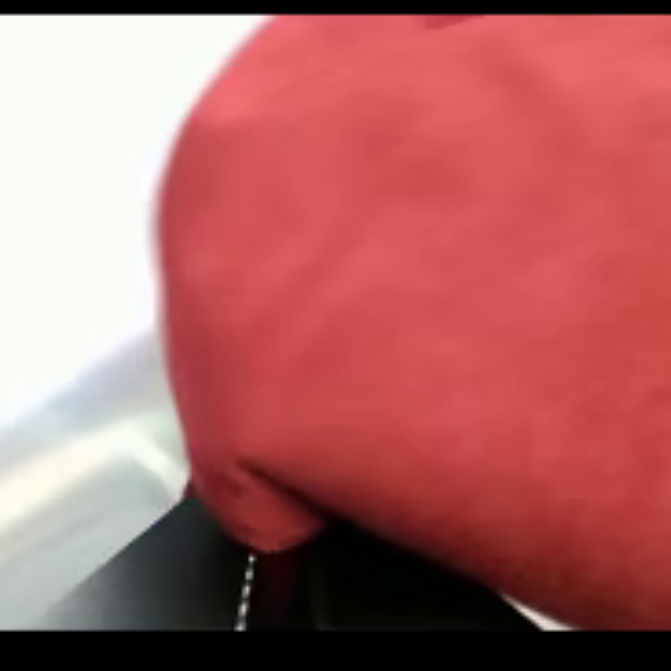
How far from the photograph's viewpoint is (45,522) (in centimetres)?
15.3

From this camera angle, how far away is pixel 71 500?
0.507 ft

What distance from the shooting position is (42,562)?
15.5cm

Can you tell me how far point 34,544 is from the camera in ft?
0.50
